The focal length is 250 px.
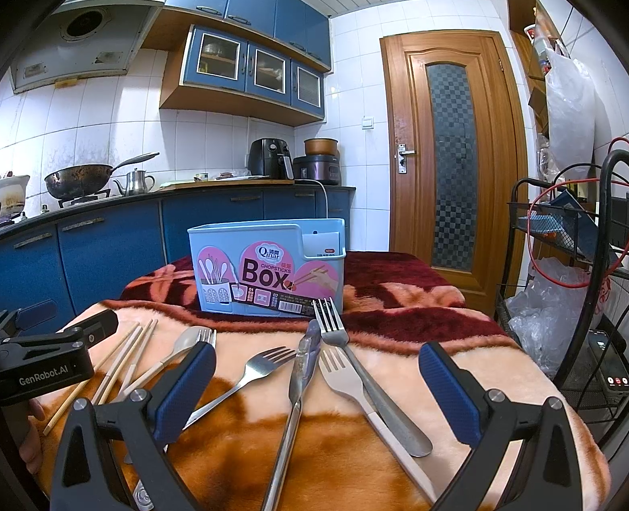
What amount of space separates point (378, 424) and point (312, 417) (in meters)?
0.043

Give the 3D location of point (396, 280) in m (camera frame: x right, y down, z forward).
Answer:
(0.133, 0.039, 0.384)

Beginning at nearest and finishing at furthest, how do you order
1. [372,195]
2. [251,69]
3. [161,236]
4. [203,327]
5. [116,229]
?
[203,327], [116,229], [161,236], [251,69], [372,195]

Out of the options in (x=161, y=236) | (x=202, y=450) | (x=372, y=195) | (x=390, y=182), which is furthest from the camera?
(x=372, y=195)

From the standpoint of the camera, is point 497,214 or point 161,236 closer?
point 161,236

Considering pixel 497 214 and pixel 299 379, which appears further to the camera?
pixel 497 214

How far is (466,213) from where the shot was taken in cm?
118.4

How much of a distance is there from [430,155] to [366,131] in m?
0.480

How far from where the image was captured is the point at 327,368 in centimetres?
18.3

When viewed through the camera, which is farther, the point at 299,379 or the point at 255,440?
the point at 299,379

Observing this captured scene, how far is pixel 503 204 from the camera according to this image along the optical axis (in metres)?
1.045

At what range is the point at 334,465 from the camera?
96 millimetres

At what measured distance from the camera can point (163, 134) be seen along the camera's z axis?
3.395ft

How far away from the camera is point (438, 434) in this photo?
10.7cm

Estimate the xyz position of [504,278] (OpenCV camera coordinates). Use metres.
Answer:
(0.473, 0.048, 0.481)

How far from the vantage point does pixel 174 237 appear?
0.754 metres

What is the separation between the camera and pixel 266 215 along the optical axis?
1.087 metres

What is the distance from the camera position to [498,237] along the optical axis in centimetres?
109.4

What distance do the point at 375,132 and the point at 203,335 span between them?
1589 millimetres

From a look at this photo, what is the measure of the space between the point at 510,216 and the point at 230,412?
2.051 ft

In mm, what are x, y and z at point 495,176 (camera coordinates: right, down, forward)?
(987, -454, 1040)

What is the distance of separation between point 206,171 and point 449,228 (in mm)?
1440

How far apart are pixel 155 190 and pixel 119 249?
609mm
